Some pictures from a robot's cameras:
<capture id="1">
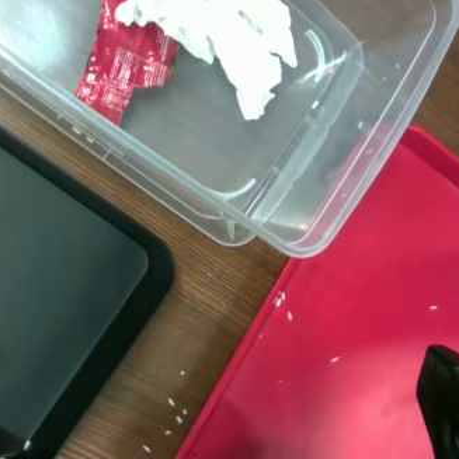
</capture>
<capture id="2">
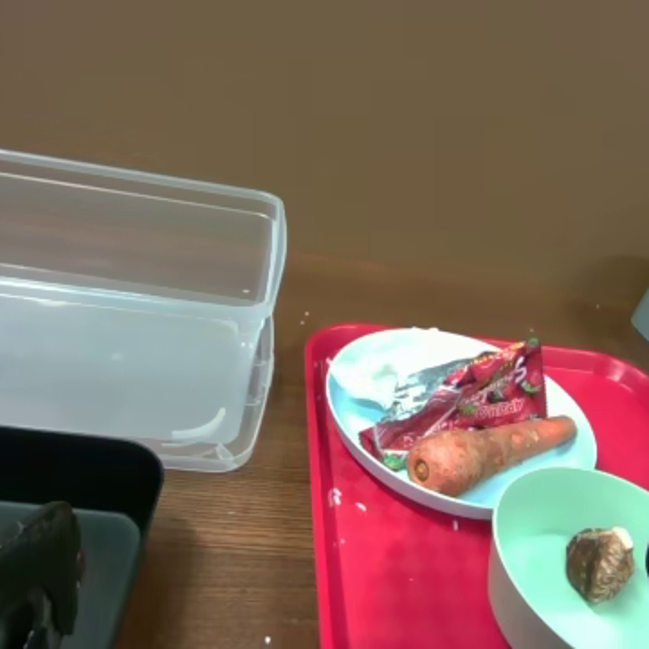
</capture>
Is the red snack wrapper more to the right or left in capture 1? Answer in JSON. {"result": "left"}
